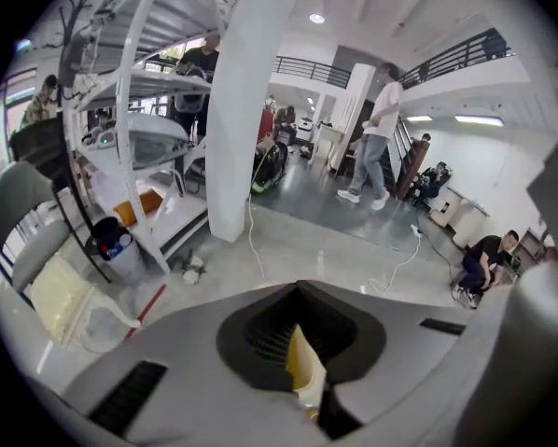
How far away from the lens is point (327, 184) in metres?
1.692

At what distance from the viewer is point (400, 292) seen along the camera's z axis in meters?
0.903

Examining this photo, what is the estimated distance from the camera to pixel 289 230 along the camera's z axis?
1.024 m

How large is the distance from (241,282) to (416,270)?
1548mm

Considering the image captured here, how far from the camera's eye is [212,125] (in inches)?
23.18

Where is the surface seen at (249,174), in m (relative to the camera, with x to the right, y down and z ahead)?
(-0.199, -0.329, 0.900)

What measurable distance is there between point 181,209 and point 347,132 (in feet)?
7.791

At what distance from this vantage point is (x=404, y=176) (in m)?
2.006

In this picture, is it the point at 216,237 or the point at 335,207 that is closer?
the point at 216,237

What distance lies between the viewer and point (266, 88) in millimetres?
590

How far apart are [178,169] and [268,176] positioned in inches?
22.93

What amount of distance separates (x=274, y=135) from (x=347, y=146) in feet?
4.953

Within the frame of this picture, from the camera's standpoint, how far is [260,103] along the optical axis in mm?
623

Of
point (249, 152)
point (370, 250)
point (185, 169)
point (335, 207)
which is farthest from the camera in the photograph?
point (335, 207)

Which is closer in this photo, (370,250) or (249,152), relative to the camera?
(249,152)

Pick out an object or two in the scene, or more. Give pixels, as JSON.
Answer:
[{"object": "cream bin", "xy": [302, 365]}]

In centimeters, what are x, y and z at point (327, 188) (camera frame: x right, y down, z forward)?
(57.3, -40.4, 155.9)

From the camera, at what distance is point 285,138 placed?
2702mm
